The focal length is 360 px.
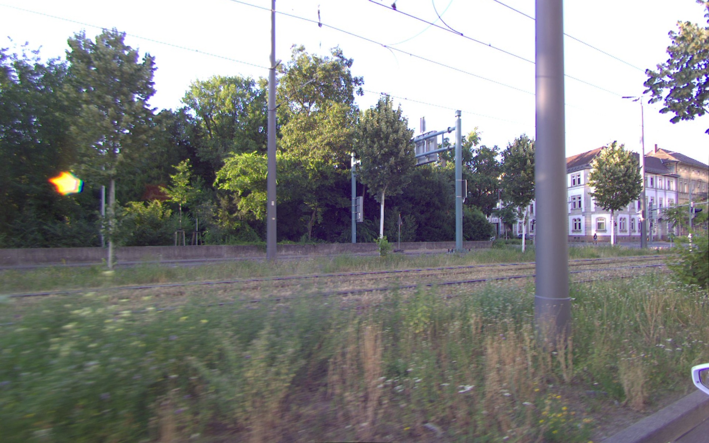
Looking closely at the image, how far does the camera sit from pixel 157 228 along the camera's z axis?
73.0 feet

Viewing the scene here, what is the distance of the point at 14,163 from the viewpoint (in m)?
18.9

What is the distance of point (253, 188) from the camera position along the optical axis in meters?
25.4

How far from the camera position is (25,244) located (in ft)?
62.0

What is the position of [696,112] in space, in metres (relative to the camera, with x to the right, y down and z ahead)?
(6.19, -1.95, 6.62)

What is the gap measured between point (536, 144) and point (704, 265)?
16.3ft

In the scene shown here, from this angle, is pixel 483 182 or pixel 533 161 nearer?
pixel 533 161

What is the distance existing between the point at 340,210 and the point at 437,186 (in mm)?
9909

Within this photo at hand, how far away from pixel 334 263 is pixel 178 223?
2106cm

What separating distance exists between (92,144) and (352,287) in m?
8.73

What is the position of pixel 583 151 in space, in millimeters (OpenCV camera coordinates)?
(42119, -13033, 67588)

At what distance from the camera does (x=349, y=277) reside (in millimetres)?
10077

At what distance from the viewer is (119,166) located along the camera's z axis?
11319 mm

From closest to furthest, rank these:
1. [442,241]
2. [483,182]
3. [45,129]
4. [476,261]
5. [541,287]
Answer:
[541,287] < [476,261] < [45,129] < [442,241] < [483,182]

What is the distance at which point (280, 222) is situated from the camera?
93.0ft

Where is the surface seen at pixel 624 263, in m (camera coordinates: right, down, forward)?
(10.70, 1.49, 14.53)

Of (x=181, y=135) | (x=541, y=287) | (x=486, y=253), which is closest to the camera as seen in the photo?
(x=541, y=287)

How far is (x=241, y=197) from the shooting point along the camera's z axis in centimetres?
2565

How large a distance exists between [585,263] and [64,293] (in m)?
16.2

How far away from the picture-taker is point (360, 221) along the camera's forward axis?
31.5m

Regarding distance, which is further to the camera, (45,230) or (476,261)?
(45,230)

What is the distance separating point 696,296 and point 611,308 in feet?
3.70

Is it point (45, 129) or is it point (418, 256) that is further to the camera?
point (45, 129)
